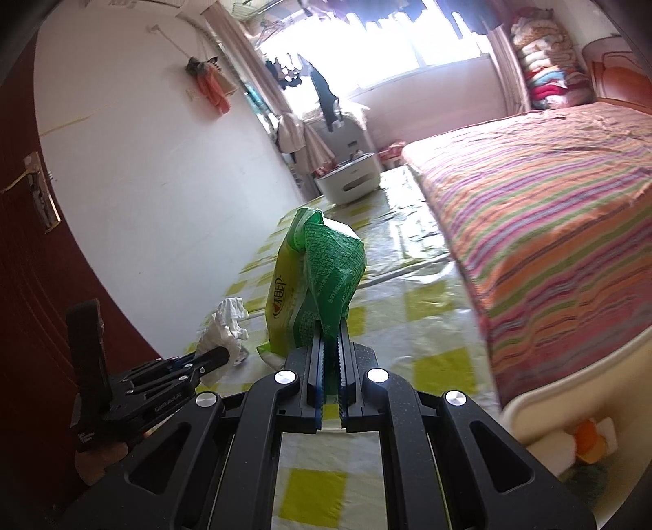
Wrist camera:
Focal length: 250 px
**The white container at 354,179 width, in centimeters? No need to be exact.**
about 12 centimeters

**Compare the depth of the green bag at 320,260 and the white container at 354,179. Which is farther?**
the white container

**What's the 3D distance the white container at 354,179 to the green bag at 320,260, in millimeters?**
about 686 millimeters

